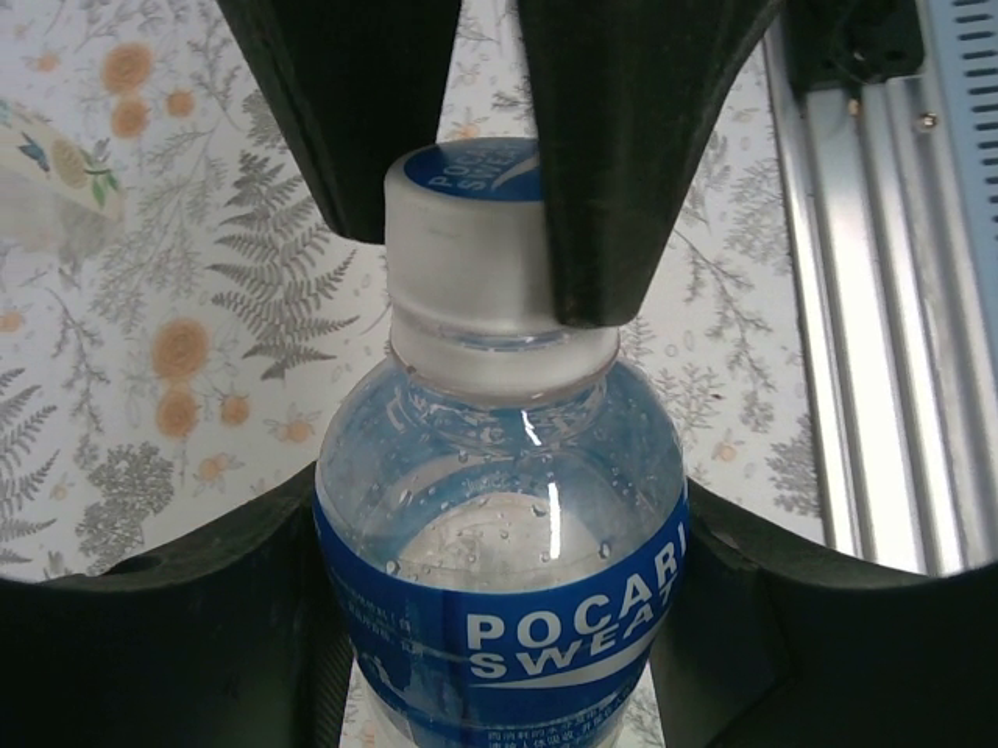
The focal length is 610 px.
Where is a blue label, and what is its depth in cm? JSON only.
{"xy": [538, 669], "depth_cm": 8.1}
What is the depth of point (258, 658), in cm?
7.7
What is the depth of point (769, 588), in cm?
6.8
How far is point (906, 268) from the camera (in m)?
0.330
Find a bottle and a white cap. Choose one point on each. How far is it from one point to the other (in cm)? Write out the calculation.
Bottle: at (504, 507), depth ≈ 7.9 cm
White cap: at (470, 273), depth ≈ 6.9 cm
Gap across the image ≈ 2.9 cm
Depth gap = 7.9 - 6.9 = 1.0 cm
Straight-line distance = √(gap across the image² + depth gap²) = √(2.9² + 1.0²) = 3.1 cm
